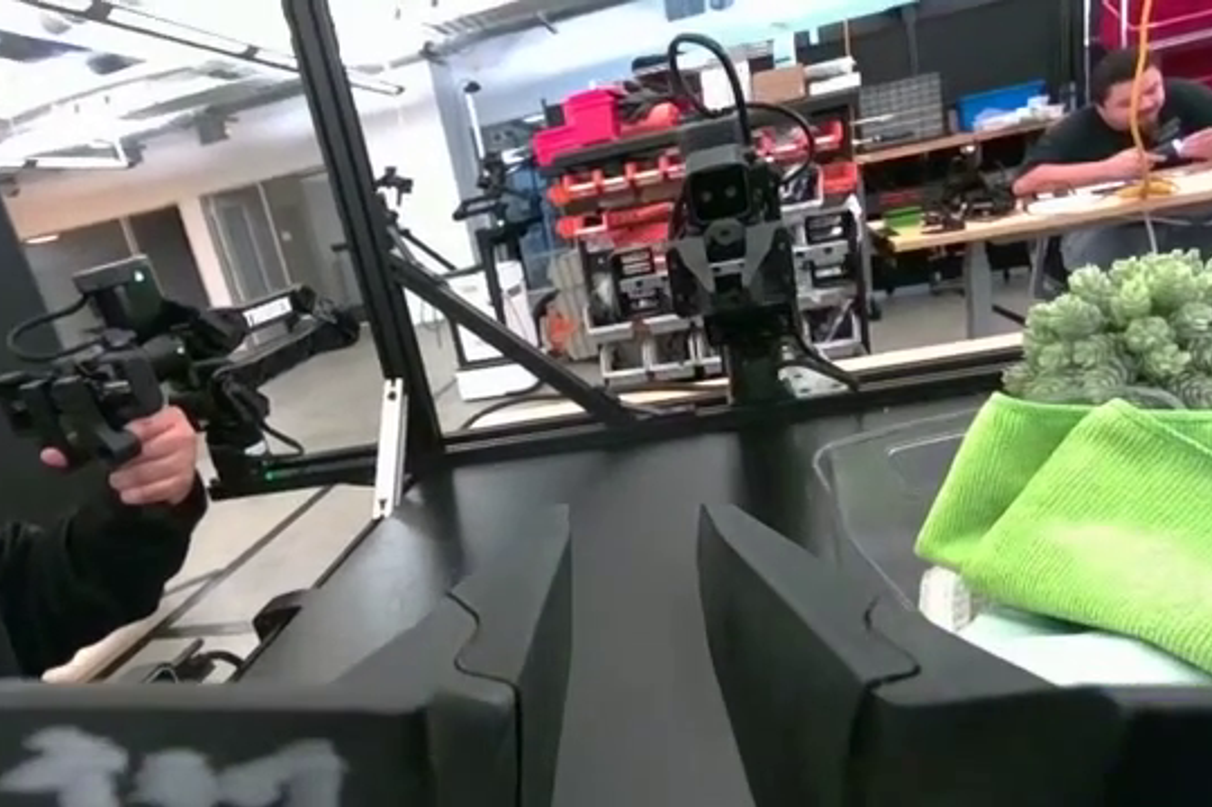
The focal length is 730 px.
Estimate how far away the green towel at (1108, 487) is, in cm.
27.2
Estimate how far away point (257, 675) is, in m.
0.47
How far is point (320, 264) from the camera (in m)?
4.72
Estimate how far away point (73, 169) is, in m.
4.38
